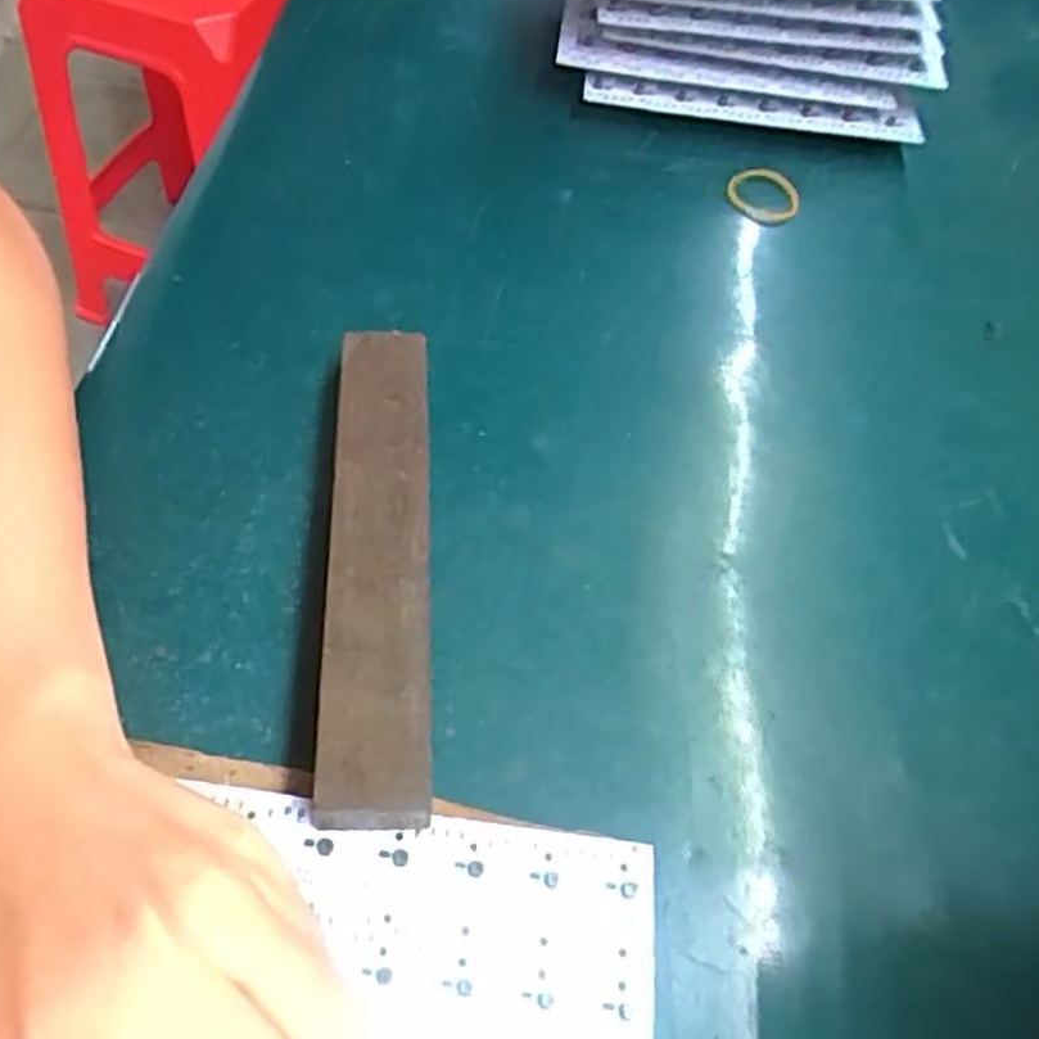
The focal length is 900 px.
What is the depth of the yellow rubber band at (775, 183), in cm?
43.0
